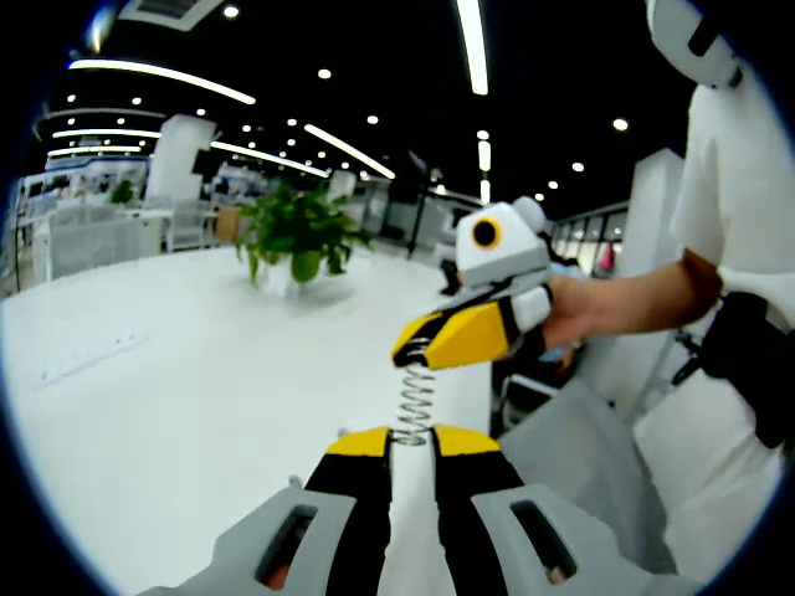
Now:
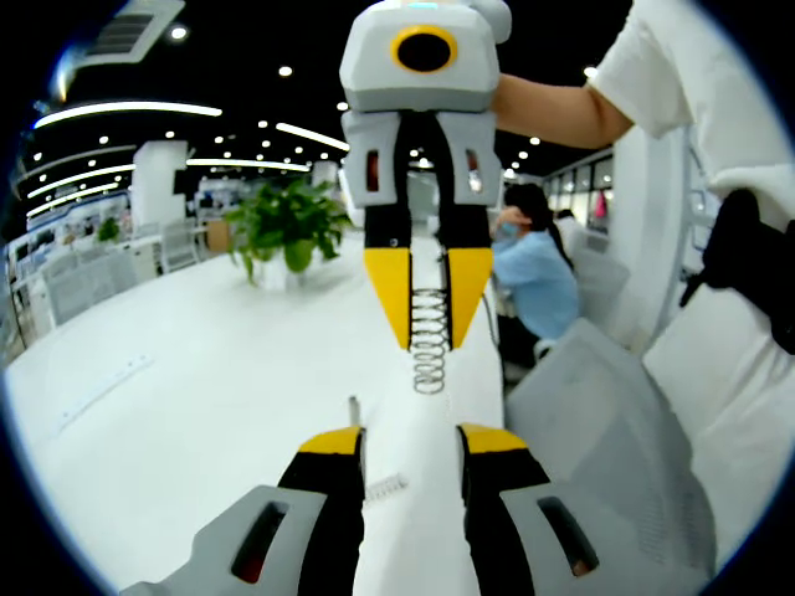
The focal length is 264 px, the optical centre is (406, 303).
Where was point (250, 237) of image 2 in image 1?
[260, 237]
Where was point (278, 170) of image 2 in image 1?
[298, 171]
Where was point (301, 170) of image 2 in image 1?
[320, 175]
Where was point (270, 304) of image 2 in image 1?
[269, 308]
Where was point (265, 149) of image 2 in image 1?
[289, 147]
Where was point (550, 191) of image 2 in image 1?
[560, 237]
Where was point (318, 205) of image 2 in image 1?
[334, 218]
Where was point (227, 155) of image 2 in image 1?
[252, 146]
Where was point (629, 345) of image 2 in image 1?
[613, 401]
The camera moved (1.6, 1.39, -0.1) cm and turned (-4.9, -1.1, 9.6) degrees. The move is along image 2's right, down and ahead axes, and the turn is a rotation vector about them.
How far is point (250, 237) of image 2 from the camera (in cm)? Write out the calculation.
In image 1: (260, 237)
Lens distortion: too large to triangulate
Depth ≈ 58.3 cm
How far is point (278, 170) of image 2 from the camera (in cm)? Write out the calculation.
In image 1: (298, 171)
Lens distortion: too large to triangulate
Depth ≈ 519.0 cm
